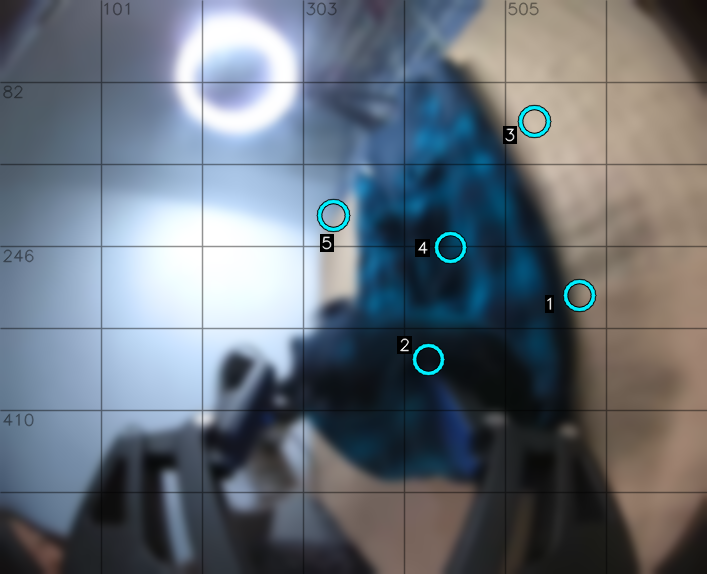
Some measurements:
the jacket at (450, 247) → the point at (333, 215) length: 0.615 m
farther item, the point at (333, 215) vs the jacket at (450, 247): the point at (333, 215)
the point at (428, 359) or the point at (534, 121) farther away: the point at (534, 121)
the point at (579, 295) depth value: 0.112 m
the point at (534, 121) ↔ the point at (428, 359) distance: 0.200 m
